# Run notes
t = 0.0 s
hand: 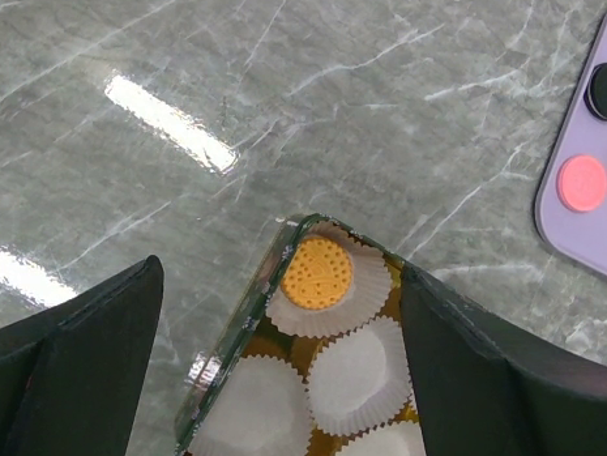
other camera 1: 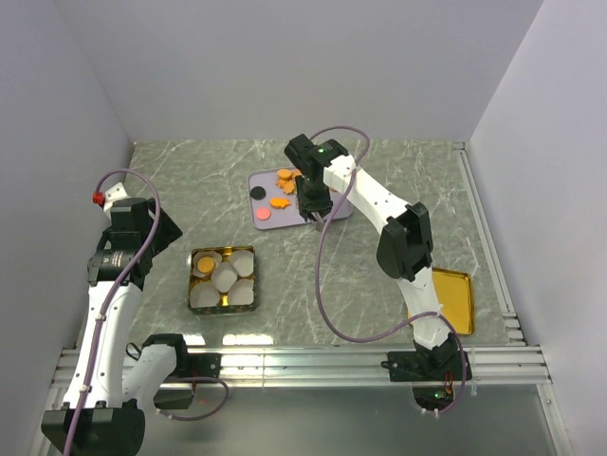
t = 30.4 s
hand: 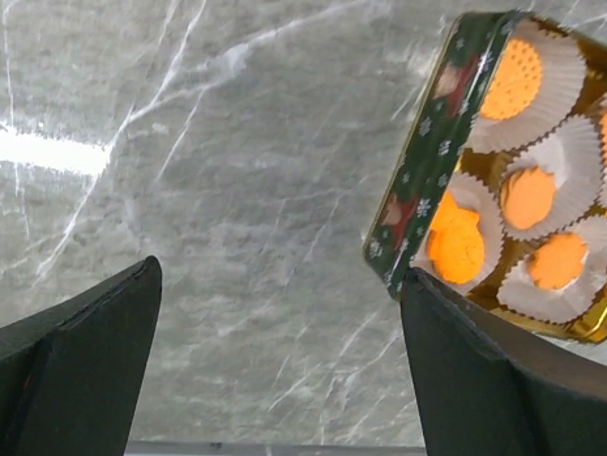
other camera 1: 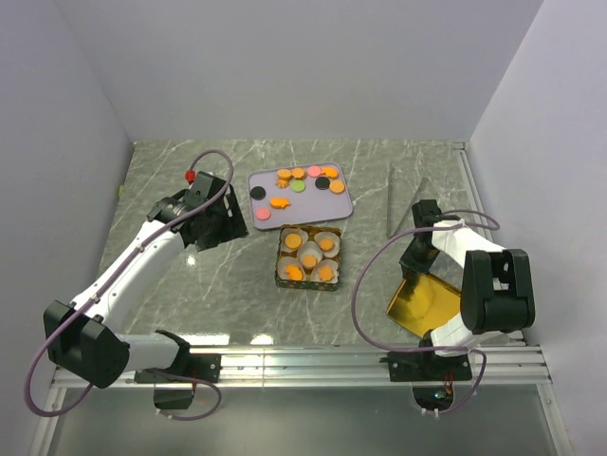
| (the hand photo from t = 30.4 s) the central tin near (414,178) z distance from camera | 297 mm. |
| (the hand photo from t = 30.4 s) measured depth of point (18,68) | 249 mm. |
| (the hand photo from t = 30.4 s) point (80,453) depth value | 98 mm. |
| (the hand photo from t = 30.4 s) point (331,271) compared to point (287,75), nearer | Point (287,75). |
